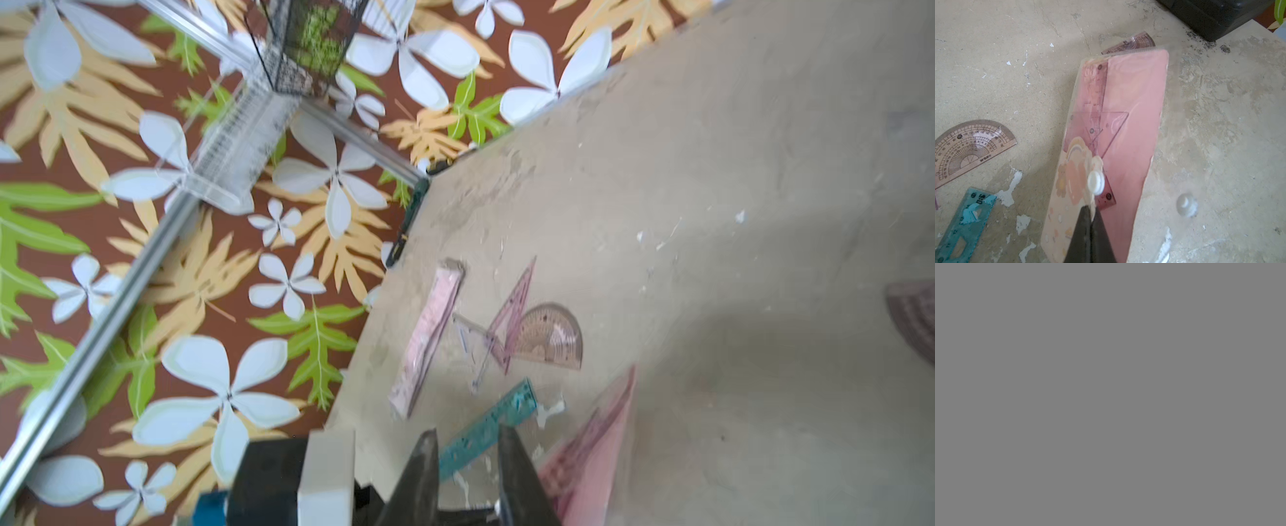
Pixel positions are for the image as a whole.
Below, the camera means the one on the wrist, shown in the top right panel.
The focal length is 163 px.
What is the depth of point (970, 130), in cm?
18.9
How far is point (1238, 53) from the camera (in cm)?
29.3
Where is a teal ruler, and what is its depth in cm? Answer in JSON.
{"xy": [960, 234], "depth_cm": 14.7}
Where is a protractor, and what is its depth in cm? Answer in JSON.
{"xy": [971, 150], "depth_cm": 17.9}
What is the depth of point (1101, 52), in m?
0.26
